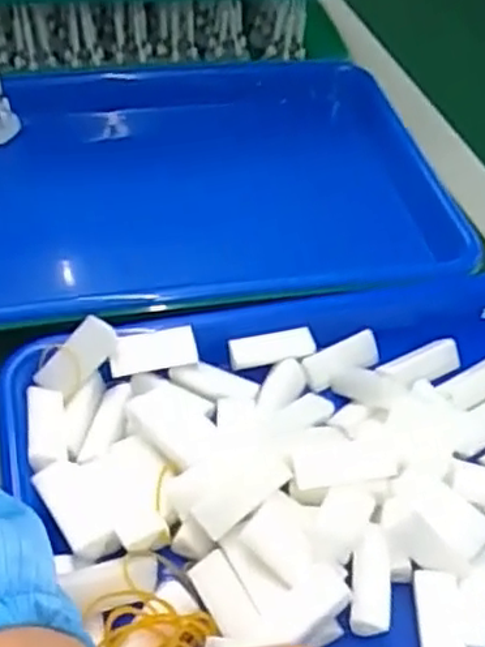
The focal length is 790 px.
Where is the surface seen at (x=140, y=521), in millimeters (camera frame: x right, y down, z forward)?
(-44, 84, 338)

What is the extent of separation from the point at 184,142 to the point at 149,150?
0.097 feet

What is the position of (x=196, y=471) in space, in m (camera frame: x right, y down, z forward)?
(-0.021, 0.066, 0.353)

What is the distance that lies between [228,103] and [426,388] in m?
0.30

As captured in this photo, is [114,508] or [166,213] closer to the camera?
[114,508]

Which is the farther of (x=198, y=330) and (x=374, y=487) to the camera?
(x=198, y=330)

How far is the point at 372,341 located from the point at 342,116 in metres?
0.27

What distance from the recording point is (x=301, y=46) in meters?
0.64

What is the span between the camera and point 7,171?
57.8cm

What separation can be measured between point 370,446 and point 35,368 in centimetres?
17.0

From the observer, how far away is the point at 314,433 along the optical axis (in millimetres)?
380

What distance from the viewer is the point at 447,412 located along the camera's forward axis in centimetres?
40.8

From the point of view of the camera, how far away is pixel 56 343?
0.41 meters

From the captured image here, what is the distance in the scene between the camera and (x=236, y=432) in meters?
0.38

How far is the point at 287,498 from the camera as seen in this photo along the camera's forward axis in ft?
1.16

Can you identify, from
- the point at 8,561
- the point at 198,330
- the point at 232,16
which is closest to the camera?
the point at 8,561

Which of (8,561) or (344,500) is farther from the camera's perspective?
(344,500)

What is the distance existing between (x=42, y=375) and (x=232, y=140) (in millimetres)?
331

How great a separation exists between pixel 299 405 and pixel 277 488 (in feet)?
0.21

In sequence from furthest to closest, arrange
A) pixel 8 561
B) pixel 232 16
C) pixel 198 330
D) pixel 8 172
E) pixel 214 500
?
1. pixel 232 16
2. pixel 8 172
3. pixel 198 330
4. pixel 214 500
5. pixel 8 561

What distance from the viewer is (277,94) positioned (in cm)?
61.2

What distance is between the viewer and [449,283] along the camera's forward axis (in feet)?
1.54

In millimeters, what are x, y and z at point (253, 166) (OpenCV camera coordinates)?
(10, -136, 680)
